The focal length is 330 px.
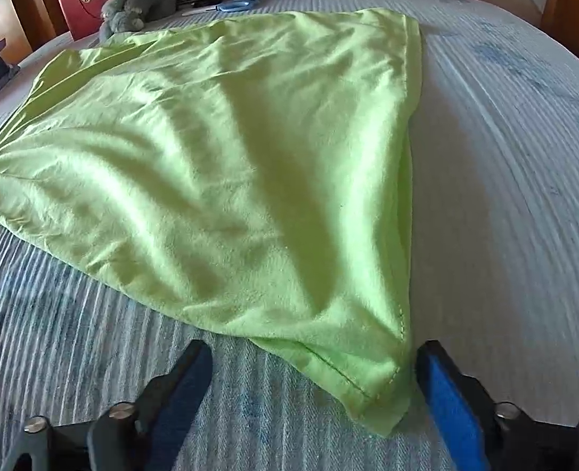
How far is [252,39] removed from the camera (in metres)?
0.303

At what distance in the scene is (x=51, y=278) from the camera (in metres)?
0.165

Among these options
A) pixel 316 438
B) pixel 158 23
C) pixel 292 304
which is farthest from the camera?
pixel 158 23

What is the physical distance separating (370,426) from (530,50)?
46.9 centimetres

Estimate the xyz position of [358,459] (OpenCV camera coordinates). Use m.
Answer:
(0.025, 0.083, 0.100)

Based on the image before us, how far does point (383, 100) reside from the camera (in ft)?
0.675

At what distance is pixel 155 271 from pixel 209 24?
1.082 feet

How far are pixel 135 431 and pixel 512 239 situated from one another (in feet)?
0.594

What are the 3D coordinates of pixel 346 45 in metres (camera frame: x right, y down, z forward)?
(0.051, -0.181, 0.270)

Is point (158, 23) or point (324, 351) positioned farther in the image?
point (158, 23)

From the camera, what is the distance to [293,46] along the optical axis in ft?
0.924

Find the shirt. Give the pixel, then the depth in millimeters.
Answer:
[219, 172], 179 millimeters

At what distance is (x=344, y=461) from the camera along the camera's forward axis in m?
0.100

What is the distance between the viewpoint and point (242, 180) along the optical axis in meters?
0.173

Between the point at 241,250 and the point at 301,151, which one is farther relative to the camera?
the point at 301,151

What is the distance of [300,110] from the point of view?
8.43 inches

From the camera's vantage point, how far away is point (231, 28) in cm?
32.7
